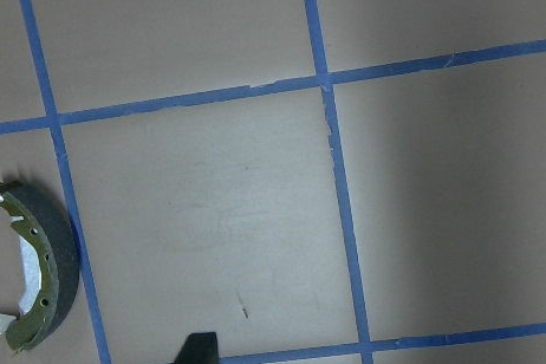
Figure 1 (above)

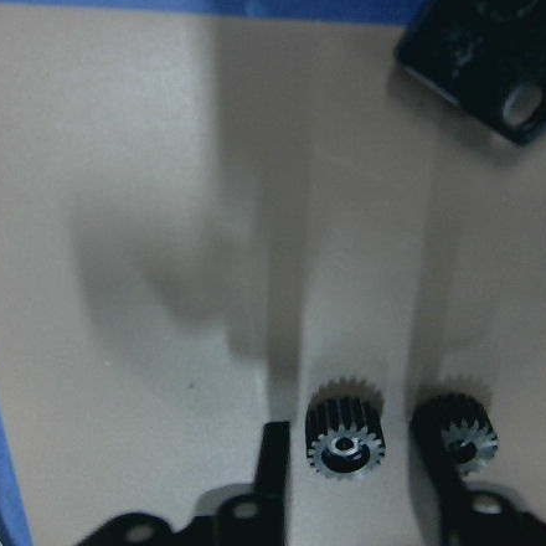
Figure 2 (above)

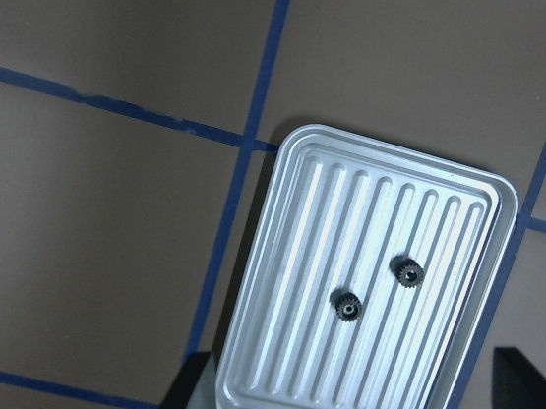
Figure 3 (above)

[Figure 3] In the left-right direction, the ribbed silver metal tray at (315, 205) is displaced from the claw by 0.014 m to the left.
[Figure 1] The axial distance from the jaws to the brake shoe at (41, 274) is 0.308 m.
